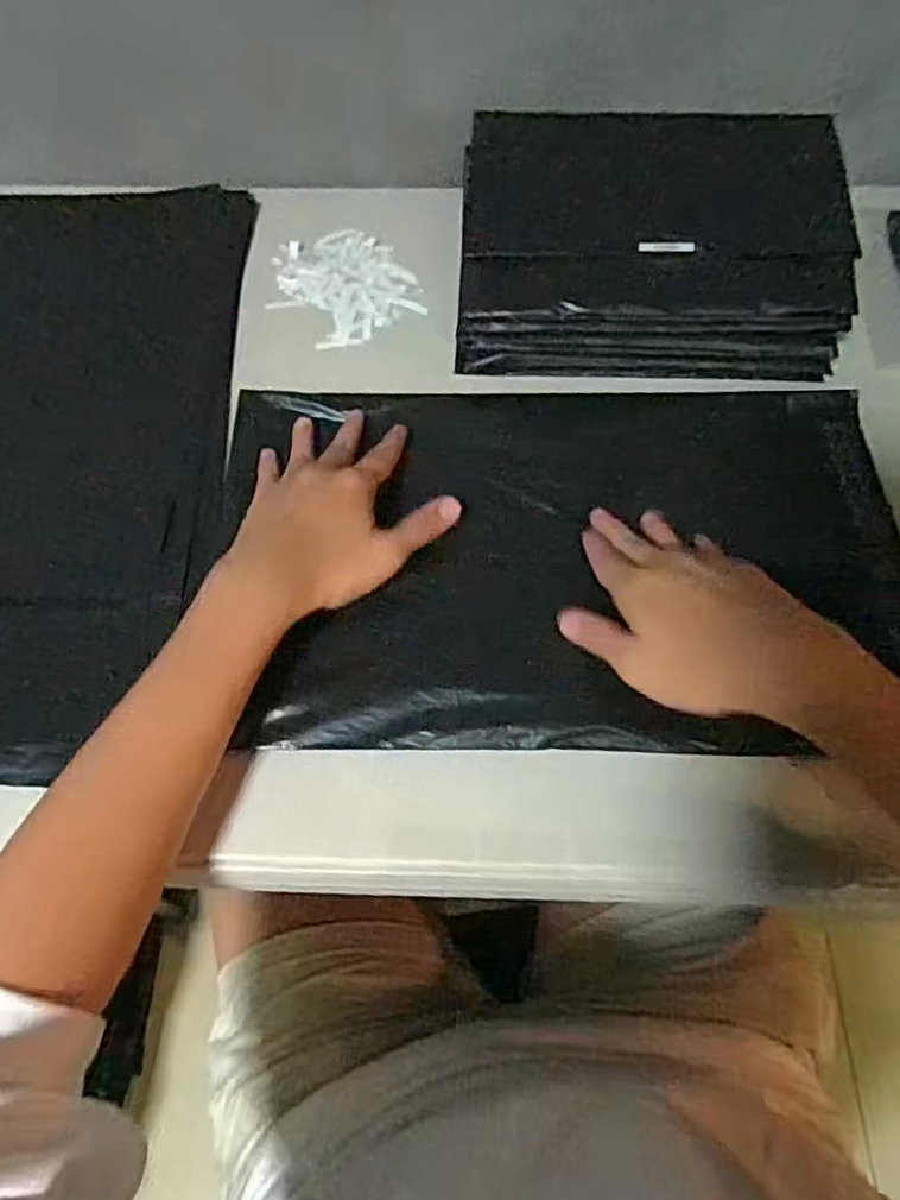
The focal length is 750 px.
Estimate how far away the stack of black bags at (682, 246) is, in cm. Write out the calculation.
Endpoints: (461, 243), (860, 249)
Real span ≈ 30.2 cm
Span in the image = √((860 - 461)² + (249 - 243)²) = 399 px
Depth = focal length · real span / span in the image = 750 · 30.2 / 399 = 56.8 cm
